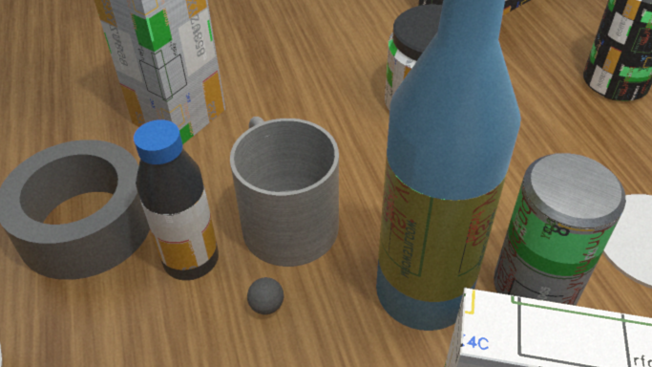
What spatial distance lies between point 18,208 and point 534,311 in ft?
1.307

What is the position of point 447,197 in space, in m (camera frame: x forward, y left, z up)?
(0.368, -0.071, -0.008)

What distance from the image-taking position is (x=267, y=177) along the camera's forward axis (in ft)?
1.808

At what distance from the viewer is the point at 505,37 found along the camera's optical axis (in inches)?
28.91

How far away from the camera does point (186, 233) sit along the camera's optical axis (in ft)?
1.550

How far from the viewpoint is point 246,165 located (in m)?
0.520

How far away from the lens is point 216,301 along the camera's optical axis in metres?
0.501

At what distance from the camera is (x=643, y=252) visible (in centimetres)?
52.0

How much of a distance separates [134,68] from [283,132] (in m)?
0.158

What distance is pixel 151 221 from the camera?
0.467 meters

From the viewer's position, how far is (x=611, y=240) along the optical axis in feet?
1.736

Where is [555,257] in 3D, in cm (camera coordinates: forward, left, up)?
(42.2, -15.3, -4.9)

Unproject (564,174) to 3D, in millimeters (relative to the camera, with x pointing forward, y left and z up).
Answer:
(420, -160, 6)

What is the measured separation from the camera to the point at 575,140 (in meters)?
0.616
